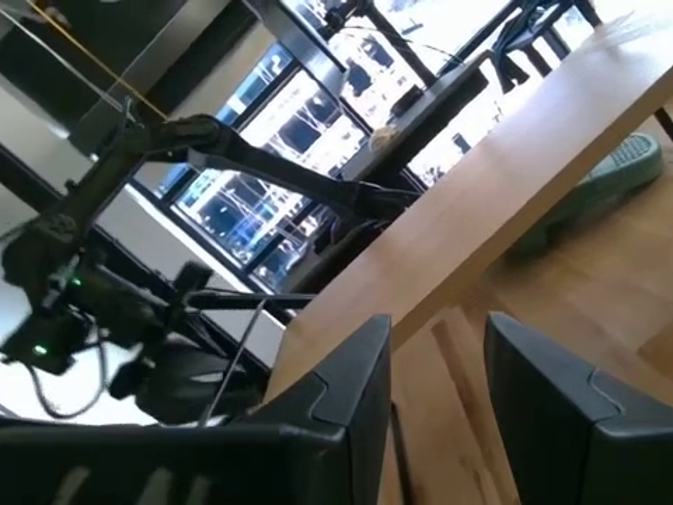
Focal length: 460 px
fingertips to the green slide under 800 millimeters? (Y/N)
Y
